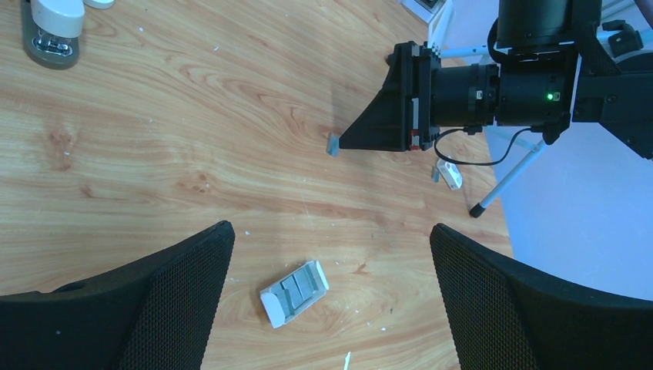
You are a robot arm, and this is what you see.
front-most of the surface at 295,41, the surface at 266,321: the surface at 266,321
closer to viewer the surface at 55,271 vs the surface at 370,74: the surface at 55,271
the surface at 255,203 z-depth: 29.5 centimeters
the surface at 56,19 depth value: 18.5 centimeters
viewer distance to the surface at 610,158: 65.5 centimeters
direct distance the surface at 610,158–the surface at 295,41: 66.3 centimeters
